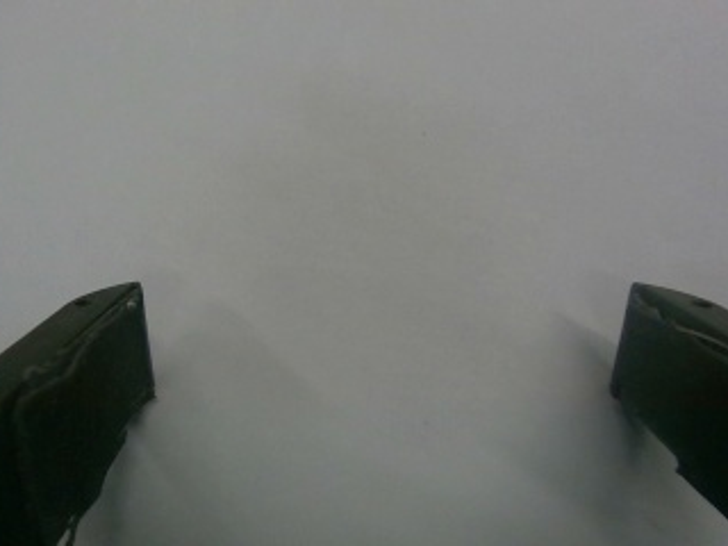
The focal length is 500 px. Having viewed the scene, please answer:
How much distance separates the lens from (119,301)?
0.261 feet

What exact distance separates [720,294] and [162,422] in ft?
0.426

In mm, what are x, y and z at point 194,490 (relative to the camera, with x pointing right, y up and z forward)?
(-34, -43, 97)

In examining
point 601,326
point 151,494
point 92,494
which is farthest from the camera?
point 601,326

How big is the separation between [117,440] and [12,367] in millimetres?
22

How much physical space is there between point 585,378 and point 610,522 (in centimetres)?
2.9

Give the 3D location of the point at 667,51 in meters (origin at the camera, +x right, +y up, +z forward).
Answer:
(0.086, 0.063, 0.144)

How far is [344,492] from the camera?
0.100 metres

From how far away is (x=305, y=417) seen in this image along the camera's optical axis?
0.105 metres

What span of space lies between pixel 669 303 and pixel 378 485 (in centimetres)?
6.3

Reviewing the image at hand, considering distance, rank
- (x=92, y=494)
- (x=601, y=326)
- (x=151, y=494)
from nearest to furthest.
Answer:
(x=92, y=494)
(x=151, y=494)
(x=601, y=326)

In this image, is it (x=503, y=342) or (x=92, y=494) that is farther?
(x=503, y=342)

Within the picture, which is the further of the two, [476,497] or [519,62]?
[519,62]

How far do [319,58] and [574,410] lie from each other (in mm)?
110

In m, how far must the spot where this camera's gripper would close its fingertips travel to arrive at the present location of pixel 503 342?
0.031

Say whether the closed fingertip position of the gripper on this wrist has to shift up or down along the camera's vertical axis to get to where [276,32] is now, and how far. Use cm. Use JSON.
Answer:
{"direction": "up", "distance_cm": 7.5}

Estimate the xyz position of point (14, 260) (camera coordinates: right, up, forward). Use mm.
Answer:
(-84, 3, 114)

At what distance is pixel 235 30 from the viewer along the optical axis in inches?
5.52

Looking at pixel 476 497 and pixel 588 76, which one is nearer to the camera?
pixel 476 497

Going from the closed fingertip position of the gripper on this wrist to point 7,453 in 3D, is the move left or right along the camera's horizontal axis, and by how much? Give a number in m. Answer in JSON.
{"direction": "left", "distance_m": 0.044}

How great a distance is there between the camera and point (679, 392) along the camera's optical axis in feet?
0.244

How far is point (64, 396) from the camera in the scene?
0.208ft

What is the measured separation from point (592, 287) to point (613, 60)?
6.9 cm

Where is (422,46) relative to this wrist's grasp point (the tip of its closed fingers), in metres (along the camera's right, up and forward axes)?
(0.013, 0.070, 0.026)

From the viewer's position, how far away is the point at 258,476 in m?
0.099

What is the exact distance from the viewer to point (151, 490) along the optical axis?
9.6 cm

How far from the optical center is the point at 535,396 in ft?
0.364
